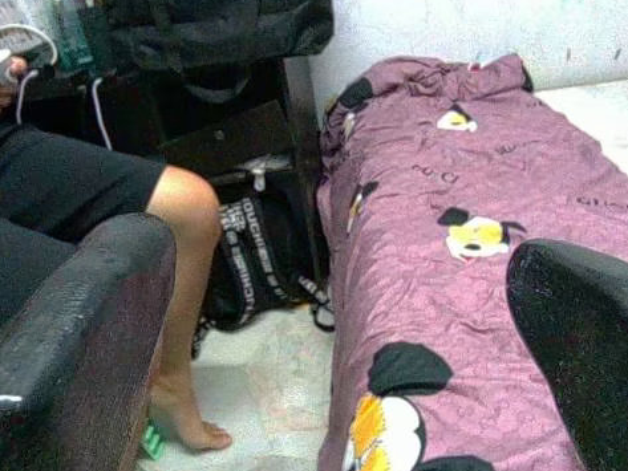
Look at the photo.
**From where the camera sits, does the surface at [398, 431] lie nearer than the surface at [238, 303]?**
yes

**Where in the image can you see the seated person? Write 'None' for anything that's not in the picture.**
[1, 203]

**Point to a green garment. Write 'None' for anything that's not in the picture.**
None

